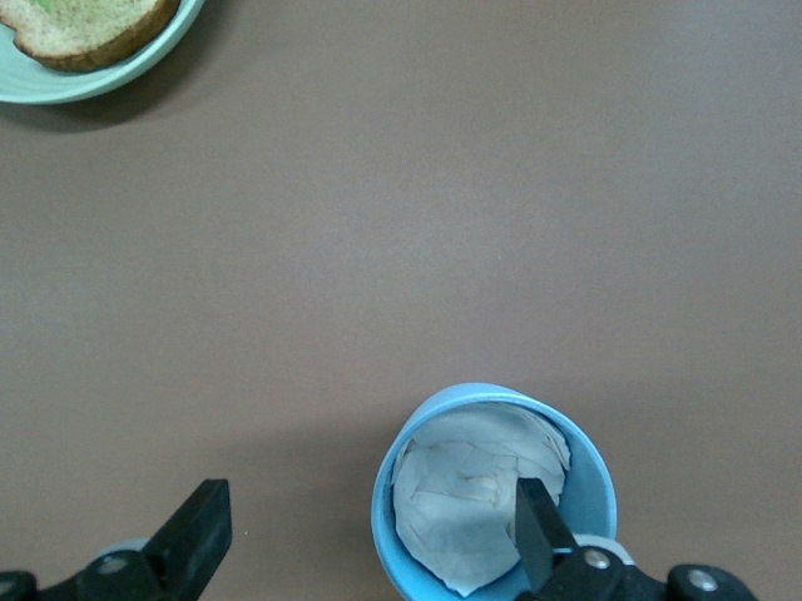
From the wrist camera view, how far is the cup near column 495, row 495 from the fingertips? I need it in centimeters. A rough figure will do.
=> 5 cm in a straight line.
